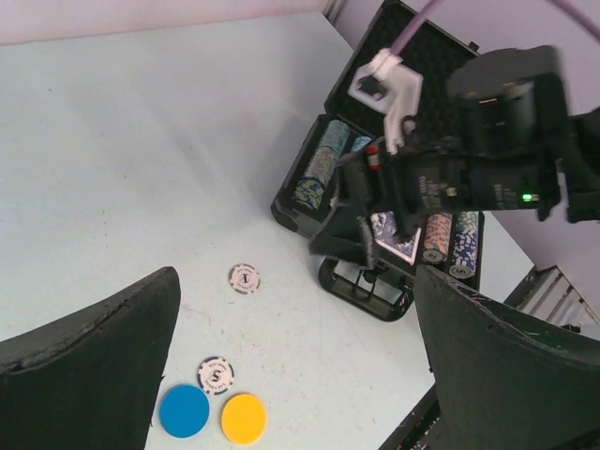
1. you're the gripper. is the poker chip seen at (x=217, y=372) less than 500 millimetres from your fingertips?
yes
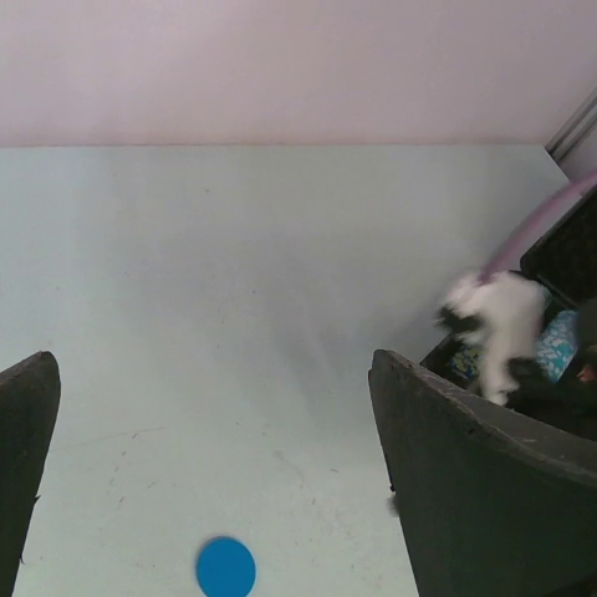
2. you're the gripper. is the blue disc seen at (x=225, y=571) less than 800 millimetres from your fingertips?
yes
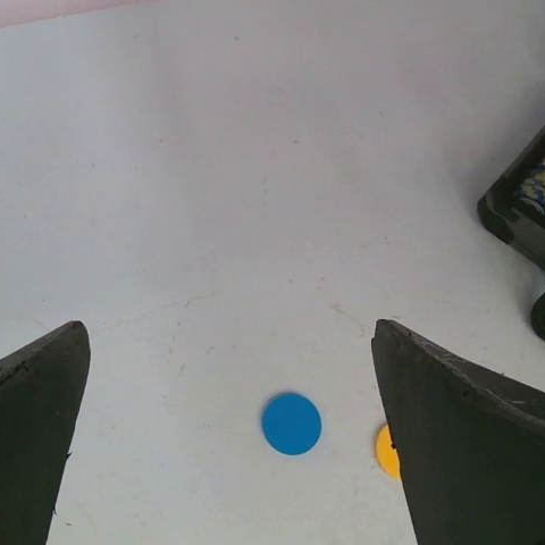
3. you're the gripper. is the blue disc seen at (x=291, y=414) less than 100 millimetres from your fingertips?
no
